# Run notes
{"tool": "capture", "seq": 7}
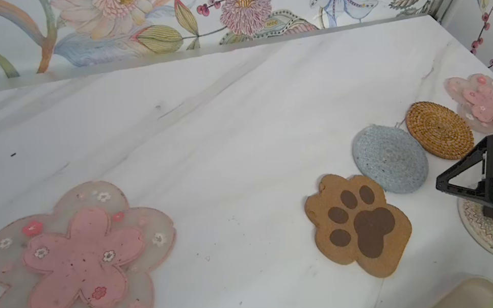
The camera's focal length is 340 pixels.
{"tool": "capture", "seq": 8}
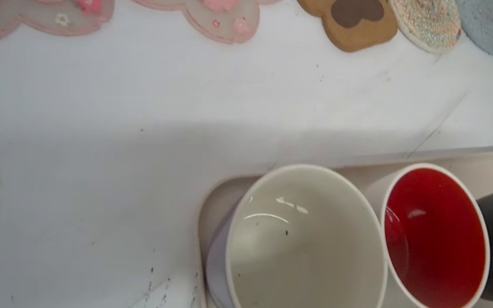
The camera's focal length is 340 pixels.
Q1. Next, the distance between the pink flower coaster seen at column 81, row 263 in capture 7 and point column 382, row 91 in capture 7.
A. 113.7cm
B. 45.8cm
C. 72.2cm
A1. B

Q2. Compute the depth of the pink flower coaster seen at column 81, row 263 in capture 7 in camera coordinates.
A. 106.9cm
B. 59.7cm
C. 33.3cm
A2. C

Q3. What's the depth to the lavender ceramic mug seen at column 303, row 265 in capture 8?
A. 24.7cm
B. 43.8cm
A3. A

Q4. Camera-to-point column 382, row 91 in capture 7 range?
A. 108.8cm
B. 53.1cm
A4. B

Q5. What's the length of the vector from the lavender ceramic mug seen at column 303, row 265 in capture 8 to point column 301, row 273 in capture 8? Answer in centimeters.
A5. 0.5cm

